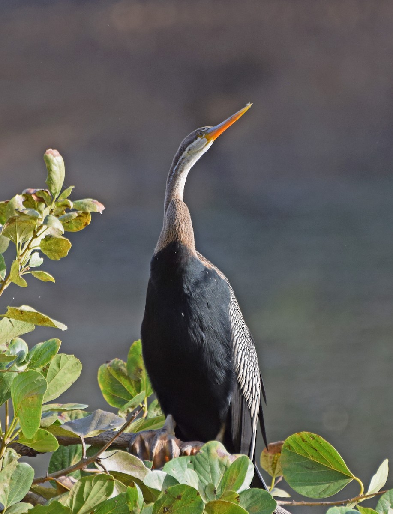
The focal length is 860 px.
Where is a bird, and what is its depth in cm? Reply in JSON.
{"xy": [200, 326], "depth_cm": 118.8}
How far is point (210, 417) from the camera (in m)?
1.245
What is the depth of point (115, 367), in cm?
99.3
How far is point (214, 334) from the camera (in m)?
1.207
